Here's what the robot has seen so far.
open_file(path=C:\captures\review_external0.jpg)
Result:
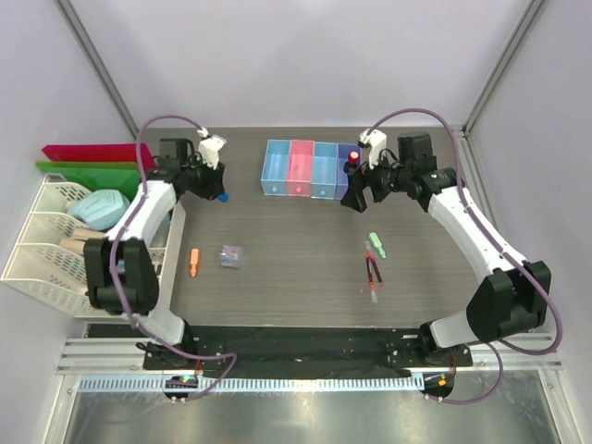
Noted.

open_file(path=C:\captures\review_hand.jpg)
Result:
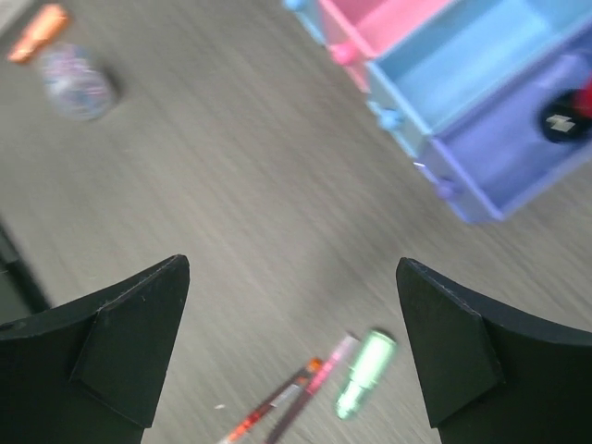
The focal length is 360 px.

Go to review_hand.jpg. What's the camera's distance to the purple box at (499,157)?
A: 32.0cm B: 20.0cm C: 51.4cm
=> A: 32.0cm
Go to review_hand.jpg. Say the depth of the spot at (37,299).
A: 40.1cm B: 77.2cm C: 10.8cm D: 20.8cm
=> A: 40.1cm
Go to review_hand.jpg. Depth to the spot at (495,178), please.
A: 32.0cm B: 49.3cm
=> A: 32.0cm
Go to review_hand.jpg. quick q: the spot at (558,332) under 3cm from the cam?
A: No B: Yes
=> A: No
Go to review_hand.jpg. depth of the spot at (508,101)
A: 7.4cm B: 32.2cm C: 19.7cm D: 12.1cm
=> B: 32.2cm
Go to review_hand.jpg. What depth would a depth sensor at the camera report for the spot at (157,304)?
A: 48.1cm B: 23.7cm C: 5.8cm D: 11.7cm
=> D: 11.7cm
